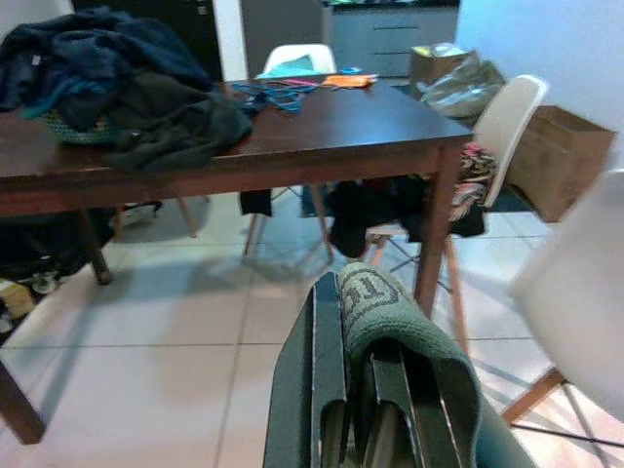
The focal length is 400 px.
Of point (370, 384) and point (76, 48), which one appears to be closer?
point (370, 384)

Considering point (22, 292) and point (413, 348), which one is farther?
point (22, 292)

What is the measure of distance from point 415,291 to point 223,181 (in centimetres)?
51.0

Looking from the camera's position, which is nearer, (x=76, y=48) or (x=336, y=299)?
(x=336, y=299)

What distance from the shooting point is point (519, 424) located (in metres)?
0.94

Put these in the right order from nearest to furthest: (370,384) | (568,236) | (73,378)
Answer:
(370,384) → (568,236) → (73,378)

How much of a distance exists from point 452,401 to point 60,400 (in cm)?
129.6

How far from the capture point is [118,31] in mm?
645

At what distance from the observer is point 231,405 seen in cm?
104.3

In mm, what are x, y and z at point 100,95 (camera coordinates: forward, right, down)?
(613, -331, -215)

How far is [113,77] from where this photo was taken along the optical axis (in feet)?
2.00

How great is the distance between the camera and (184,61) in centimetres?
72.8

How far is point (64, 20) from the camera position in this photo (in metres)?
0.62

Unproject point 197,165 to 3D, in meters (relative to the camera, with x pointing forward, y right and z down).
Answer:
(0.625, -0.184, -0.108)

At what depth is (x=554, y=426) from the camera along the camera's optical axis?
37.78 inches

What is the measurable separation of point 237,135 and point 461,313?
0.79m

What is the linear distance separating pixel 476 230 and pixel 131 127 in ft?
2.29

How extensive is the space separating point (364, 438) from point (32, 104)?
74.0cm

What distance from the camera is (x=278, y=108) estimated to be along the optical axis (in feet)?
2.99

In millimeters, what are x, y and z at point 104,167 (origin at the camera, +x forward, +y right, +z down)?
(609, -322, -102)

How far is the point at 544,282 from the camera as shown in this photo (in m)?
0.57

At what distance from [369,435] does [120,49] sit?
2.352 feet

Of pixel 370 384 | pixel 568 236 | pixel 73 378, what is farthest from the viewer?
pixel 73 378
